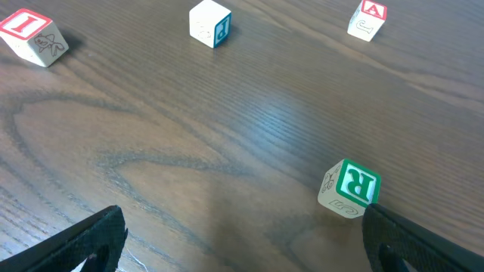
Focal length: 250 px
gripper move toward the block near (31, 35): Left 16.6 centimetres, up 6.3 centimetres, forward 13.5 centimetres
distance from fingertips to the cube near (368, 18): 28.3 centimetres
